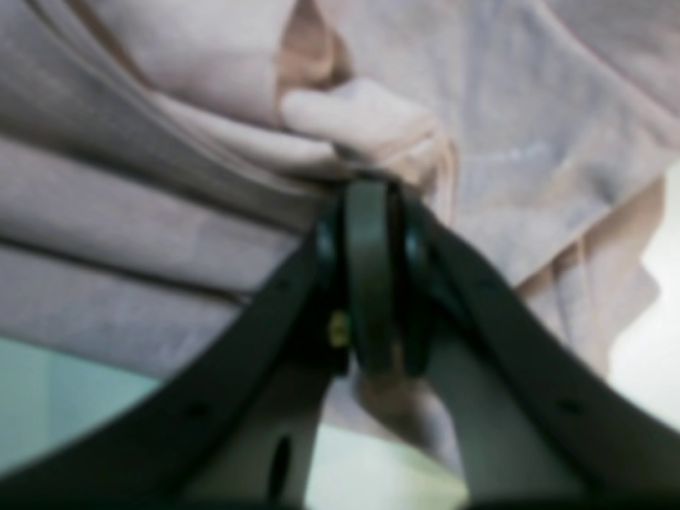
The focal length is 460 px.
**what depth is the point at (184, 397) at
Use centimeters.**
Approx. 6.1 cm.

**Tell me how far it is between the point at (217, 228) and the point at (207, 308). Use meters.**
Approx. 0.022 m.

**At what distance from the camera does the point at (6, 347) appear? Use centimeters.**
Approx. 13.8 cm.

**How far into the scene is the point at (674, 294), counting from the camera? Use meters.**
Approx. 0.111 m.

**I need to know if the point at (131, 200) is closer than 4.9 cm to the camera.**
No.

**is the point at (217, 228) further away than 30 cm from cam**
No.

